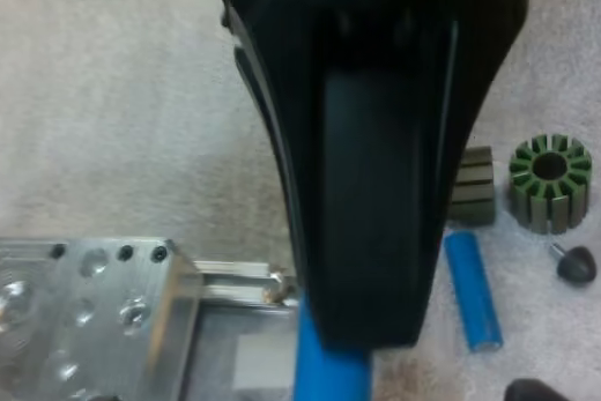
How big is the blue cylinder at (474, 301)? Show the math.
Actual size ~ 6.6 cm
Edge pixels: (457, 231), (487, 350)
Size in pixels = sqrt((487 - 457)**2 + (350 - 231)**2) = 123 px
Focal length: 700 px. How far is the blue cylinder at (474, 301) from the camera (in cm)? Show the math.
Distance from the camera = focal length * actual size / size in pixels = 700 * 6.6 / 123 = 37.6 cm
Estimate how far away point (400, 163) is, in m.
0.136
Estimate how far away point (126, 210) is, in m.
0.490
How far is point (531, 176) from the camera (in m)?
0.366
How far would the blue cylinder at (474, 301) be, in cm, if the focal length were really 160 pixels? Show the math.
Distance from the camera = focal length * actual size / size in pixels = 160 * 6.6 / 123 = 8.6 cm
